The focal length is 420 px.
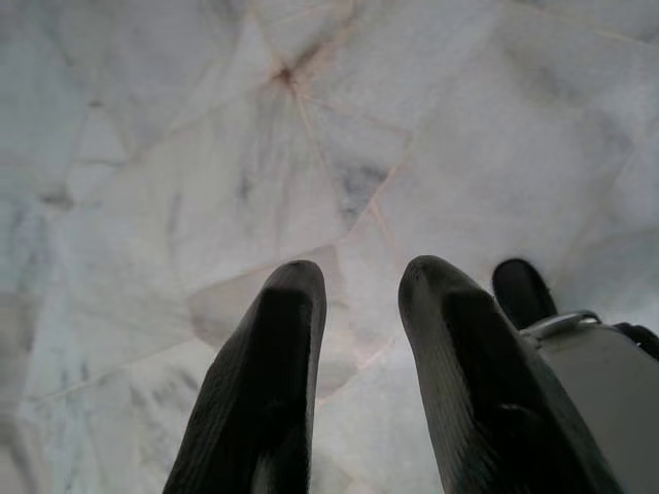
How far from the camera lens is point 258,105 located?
78.2 cm

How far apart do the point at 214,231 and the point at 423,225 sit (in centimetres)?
41.3

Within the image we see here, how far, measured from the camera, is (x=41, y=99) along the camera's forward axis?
0.977m

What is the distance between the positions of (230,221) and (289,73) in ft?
0.982

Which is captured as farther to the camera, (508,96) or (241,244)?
(241,244)

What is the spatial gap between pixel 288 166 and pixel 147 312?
0.455m

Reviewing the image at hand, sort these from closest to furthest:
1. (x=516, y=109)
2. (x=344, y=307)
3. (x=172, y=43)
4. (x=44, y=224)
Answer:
(x=516, y=109), (x=344, y=307), (x=172, y=43), (x=44, y=224)

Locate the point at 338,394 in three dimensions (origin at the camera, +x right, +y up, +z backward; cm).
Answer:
(0.8, -26.2, -74.7)

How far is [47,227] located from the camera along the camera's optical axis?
99.4cm

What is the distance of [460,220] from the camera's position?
0.660 metres

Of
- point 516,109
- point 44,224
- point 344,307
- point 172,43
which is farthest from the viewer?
point 44,224

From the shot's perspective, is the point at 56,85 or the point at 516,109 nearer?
the point at 516,109

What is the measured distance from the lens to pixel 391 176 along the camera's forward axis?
2.274ft

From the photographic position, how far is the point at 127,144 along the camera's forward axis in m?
0.899

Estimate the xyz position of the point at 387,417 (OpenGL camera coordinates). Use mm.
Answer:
(92, -291, -716)

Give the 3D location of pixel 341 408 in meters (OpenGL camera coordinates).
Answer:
(0.013, -0.286, -0.747)

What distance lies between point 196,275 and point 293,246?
235 mm

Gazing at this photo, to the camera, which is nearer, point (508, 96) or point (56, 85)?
point (508, 96)

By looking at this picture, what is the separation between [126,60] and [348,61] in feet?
1.680

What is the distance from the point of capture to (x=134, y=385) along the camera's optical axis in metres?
0.929

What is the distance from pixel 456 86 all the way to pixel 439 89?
27 mm

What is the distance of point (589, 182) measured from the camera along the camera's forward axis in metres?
0.599

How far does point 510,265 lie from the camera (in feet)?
2.074
